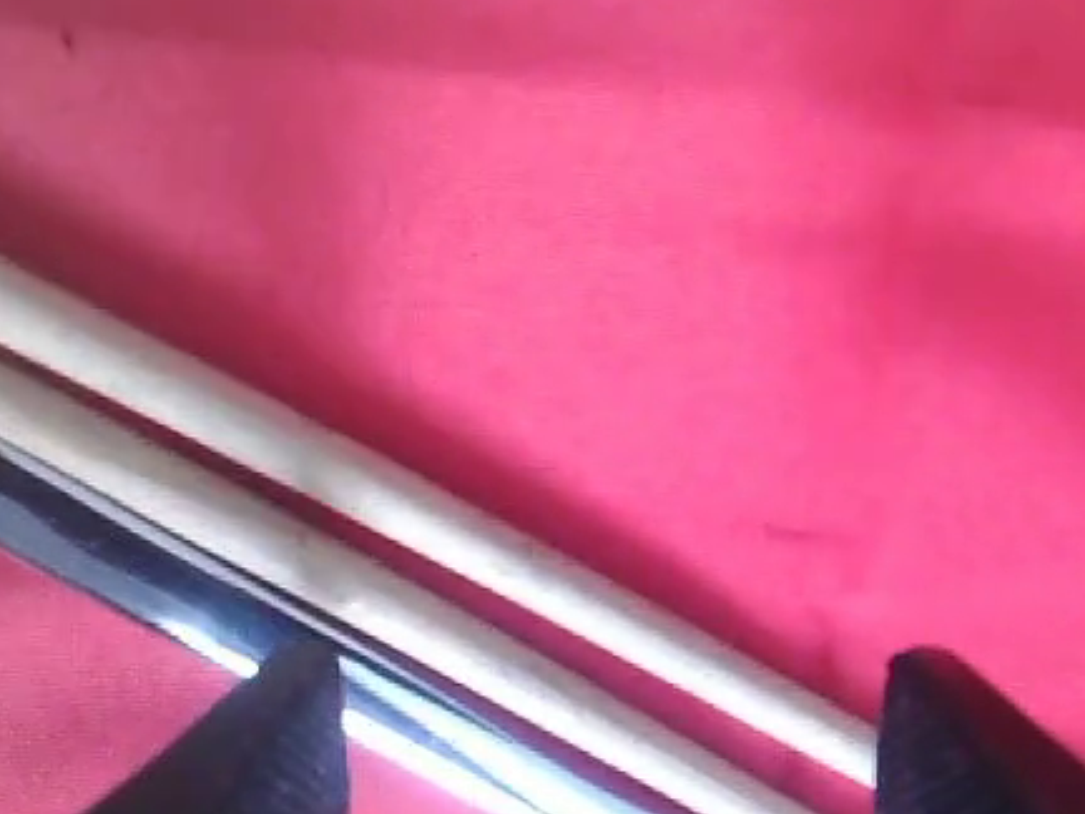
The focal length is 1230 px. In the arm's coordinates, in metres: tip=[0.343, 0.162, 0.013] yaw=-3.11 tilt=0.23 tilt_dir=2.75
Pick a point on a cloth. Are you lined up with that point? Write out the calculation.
Cloth: at (877, 239)
Spot straight below the gripper: (582, 617)
Offset right in the image: about 0.032 m
Offset up in the image: about 0.041 m
Image right, in the arm's axes = (cos(yaw), sin(yaw)) = (cos(-3.11), sin(-3.11)) = (-1.000, -0.032)
Image up, in the arm's axes = (-sin(yaw), cos(yaw)) = (0.032, -1.000)
Move = offset right * image right + offset up * image up = 0.032 * (-1.000, -0.032) + 0.041 * (0.032, -1.000) = (-0.031, -0.042) m
Target = tip + move = (0.343, 0.162) + (-0.031, -0.042) = (0.312, 0.120) m
Length of the move = sqrt((-0.031)^2 + (-0.042)^2) = 0.052 m
Lined up (within 0.02 m)? 0.052 >= 0.02, so no
